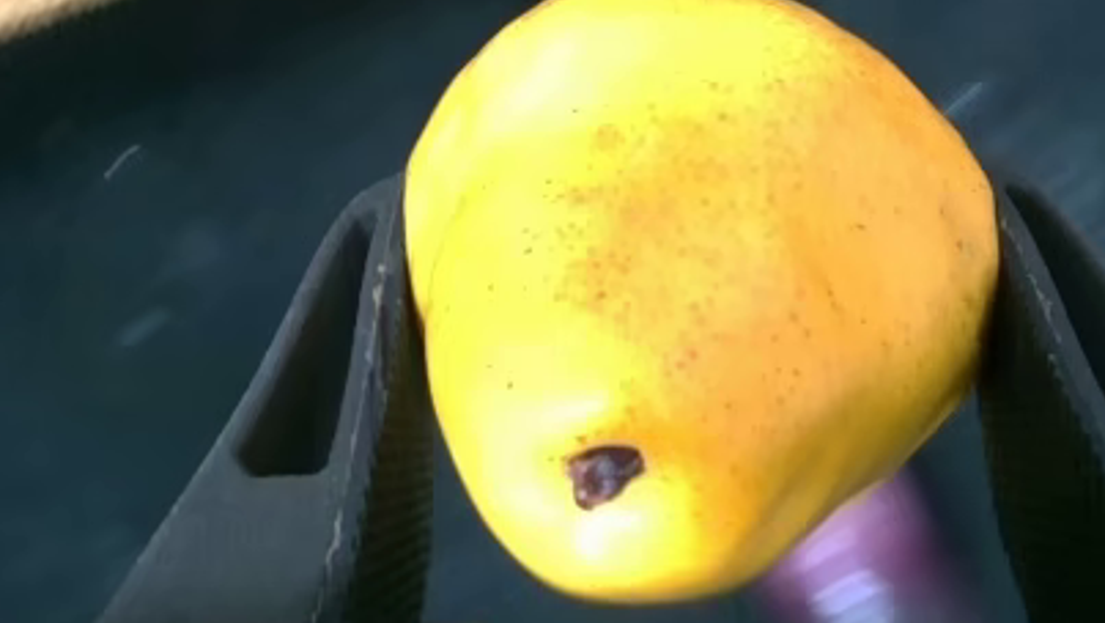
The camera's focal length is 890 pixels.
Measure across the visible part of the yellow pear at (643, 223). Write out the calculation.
Actual span ~ 6.5 cm
Opposite edges: (501, 34), (848, 497)
Span in the image = sqrt((848 - 501)**2 + (497 - 34)**2) = 579 px
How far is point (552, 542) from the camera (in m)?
0.084
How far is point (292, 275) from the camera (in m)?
0.193
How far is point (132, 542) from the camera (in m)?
0.195
